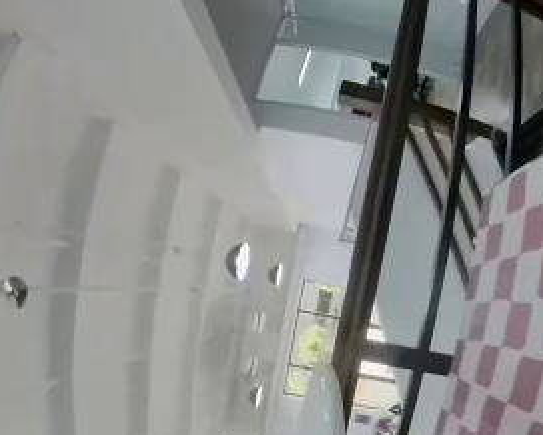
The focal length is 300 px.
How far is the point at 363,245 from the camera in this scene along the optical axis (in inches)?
29.16

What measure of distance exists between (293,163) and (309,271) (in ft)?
8.394

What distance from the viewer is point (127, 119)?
332.5 centimetres

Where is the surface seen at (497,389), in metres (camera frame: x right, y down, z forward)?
(0.383, 0.275, 0.364)

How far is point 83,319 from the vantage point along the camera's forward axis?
307.9cm

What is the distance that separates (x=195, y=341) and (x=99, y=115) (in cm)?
373.3

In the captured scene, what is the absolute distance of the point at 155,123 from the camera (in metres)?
3.352

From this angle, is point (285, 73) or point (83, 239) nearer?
point (83, 239)

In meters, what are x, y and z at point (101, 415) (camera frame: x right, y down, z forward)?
(-2.274, 2.233, 3.160)

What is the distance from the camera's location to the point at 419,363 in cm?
65.3

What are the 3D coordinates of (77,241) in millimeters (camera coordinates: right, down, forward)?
(-1994, 136, 3066)

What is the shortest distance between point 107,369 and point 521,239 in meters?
4.257

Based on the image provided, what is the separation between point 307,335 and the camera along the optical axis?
5.785m

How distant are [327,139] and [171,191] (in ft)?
7.543

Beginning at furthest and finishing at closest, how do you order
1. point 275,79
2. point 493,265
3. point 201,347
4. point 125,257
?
1. point 201,347
2. point 275,79
3. point 125,257
4. point 493,265

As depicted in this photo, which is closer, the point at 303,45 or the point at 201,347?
the point at 303,45

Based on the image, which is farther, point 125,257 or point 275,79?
point 275,79

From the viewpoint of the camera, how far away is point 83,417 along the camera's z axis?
9.479 feet

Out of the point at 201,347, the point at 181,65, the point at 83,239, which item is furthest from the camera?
the point at 201,347

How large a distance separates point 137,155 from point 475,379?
4.064m

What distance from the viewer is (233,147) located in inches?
143.52

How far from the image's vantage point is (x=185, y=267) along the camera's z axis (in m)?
4.854

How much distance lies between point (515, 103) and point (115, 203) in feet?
12.159
